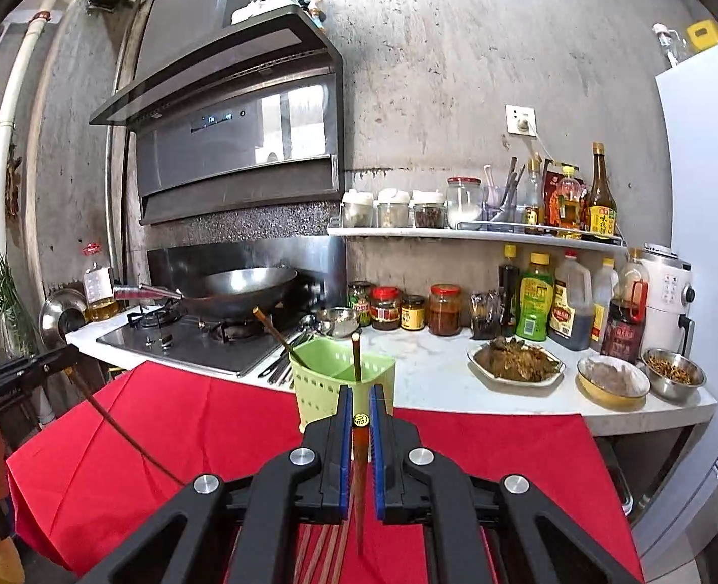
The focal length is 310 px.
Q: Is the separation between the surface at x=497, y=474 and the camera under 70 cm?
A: Yes
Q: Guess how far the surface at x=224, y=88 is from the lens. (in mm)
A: About 795 mm
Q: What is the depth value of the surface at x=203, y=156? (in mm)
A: About 914 mm
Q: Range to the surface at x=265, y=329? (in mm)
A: About 839 mm
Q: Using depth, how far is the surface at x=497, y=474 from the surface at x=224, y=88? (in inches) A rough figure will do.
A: About 47 in
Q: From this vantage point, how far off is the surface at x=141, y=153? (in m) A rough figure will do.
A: About 0.97 m
